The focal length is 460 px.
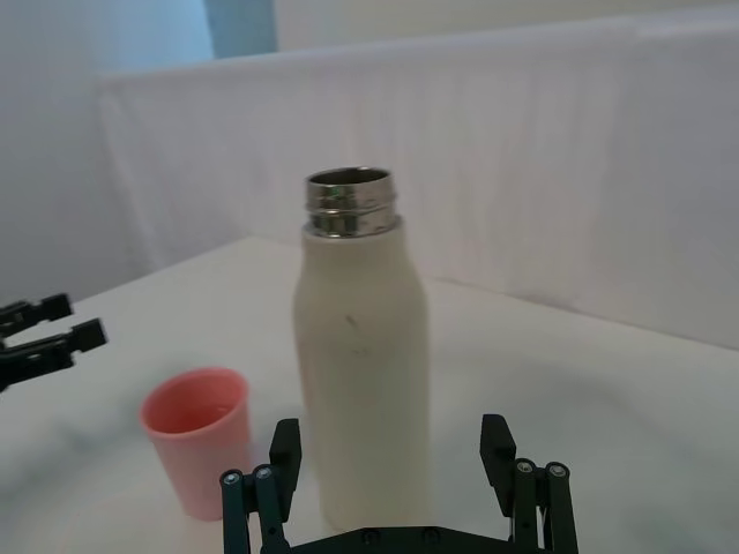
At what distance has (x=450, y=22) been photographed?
549 mm

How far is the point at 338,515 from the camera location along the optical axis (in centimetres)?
24.7

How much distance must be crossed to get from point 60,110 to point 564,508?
1.078 m

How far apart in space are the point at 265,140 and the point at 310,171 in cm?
9.8

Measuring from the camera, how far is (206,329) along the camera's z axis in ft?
1.780

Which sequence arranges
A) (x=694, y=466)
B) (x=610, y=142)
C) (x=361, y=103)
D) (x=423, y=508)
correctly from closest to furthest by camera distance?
1. (x=423, y=508)
2. (x=694, y=466)
3. (x=610, y=142)
4. (x=361, y=103)

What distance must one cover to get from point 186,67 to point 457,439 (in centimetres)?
72.8

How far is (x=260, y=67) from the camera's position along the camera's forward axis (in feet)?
2.147

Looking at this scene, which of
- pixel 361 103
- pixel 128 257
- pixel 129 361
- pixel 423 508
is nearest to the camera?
pixel 423 508

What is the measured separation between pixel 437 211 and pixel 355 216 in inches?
16.00

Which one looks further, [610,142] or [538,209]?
[538,209]

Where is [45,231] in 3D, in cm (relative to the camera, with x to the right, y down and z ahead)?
(-65.8, -10.7, 90.5)

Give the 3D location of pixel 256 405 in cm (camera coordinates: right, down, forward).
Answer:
(-10.4, 10.9, 40.7)

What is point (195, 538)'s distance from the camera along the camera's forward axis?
0.289m

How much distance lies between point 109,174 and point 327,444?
97.6 cm

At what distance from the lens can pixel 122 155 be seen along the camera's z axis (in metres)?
0.955

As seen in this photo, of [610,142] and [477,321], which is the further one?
[477,321]

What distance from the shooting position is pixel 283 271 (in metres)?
0.689

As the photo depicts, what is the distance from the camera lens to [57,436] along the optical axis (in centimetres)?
38.4

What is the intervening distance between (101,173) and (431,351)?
0.860 metres

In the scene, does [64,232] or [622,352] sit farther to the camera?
[64,232]

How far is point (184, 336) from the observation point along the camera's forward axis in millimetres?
531

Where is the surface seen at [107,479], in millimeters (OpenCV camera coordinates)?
(-199, 147, 338)
